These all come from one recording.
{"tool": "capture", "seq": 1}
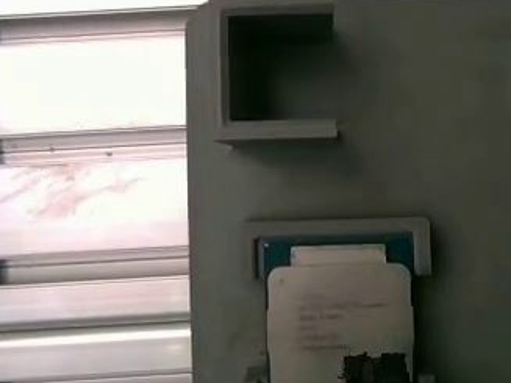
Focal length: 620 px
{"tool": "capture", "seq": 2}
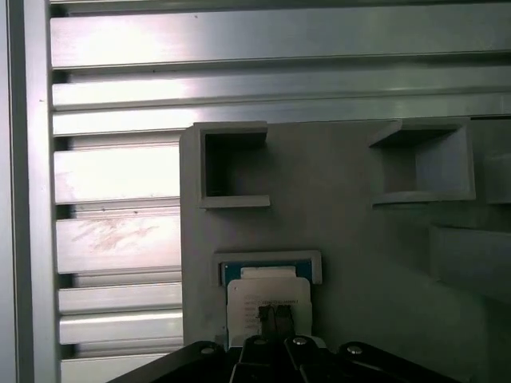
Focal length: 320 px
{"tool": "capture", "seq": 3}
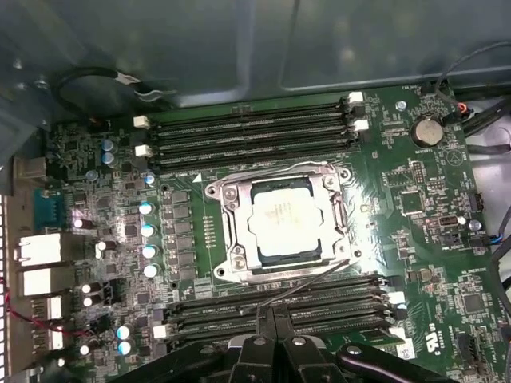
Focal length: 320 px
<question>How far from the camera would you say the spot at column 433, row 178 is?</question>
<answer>22.8 cm</answer>
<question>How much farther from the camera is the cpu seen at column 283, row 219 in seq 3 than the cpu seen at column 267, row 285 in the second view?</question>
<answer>5.2 cm</answer>
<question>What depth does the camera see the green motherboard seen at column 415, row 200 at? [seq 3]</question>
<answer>22.5 cm</answer>
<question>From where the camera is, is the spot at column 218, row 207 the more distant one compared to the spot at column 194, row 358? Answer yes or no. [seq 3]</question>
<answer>yes</answer>
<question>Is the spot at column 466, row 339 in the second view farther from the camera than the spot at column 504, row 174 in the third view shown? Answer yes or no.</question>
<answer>no</answer>
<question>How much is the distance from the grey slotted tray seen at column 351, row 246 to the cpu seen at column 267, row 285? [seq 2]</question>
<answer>5.5 cm</answer>
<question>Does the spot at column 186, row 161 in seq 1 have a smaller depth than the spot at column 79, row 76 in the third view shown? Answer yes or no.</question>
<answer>no</answer>
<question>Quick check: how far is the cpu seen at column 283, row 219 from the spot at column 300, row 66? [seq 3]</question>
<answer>9.9 cm</answer>
